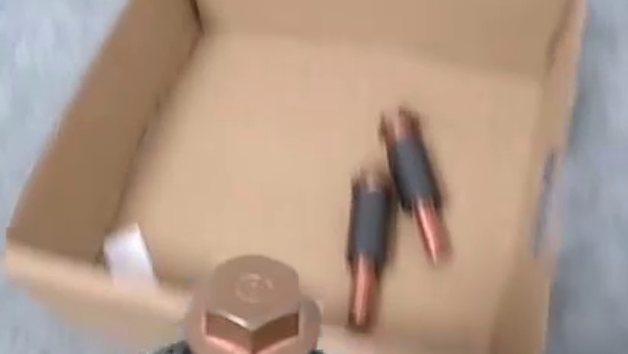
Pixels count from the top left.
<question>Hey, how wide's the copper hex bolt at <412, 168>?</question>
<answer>About 1.7 centimetres.</answer>
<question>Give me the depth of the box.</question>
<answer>Close to 34.6 centimetres.</answer>
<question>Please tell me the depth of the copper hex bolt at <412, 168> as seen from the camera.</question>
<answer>Depth: 30.6 centimetres.</answer>
